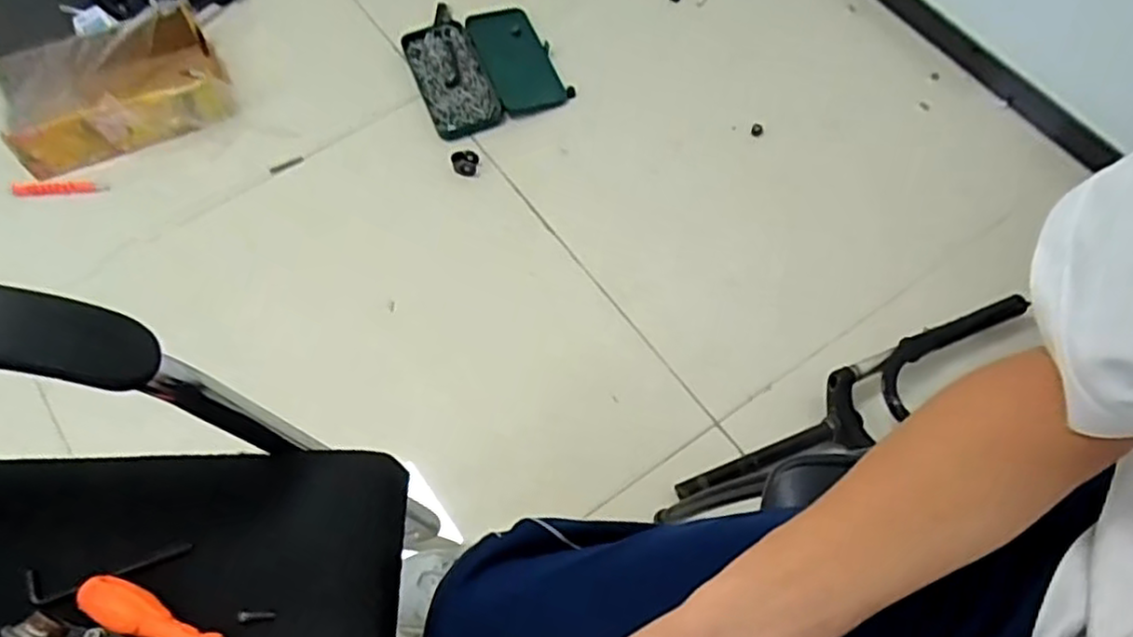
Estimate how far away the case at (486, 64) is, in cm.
127.9
